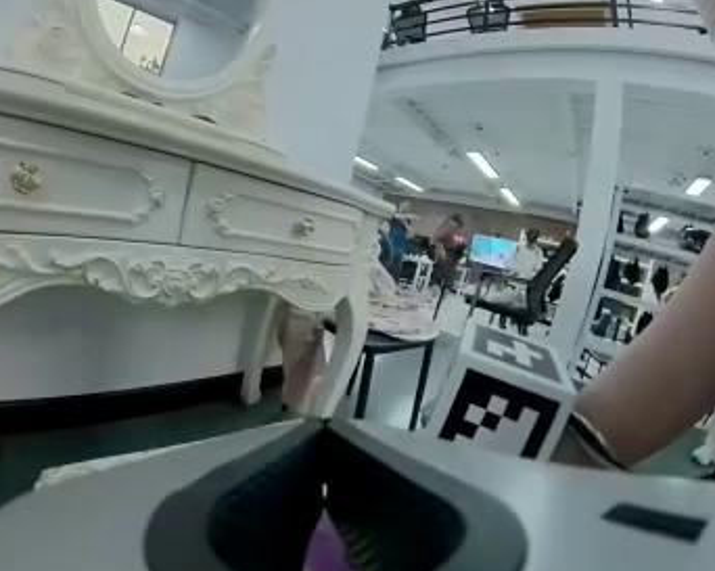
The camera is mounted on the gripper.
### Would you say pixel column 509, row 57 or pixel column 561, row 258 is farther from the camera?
Pixel column 509, row 57

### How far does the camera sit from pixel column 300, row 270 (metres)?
~0.57 m

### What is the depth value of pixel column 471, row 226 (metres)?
~5.52 m

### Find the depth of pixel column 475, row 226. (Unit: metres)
~5.53 m

